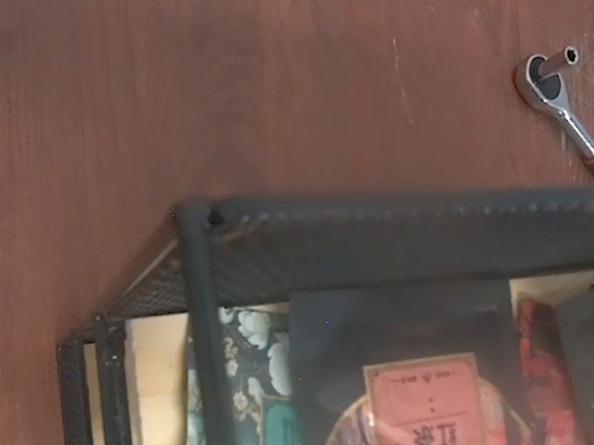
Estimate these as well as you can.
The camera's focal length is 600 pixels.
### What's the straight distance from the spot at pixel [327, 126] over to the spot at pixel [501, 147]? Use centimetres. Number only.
13.7

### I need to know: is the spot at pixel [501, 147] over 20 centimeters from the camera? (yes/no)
yes

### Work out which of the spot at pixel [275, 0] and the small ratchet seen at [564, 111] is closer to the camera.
spot at pixel [275, 0]

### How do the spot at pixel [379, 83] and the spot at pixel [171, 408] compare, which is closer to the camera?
spot at pixel [171, 408]

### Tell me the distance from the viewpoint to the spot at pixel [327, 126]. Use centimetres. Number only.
37.8

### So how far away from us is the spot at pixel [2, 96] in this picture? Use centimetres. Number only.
30.1

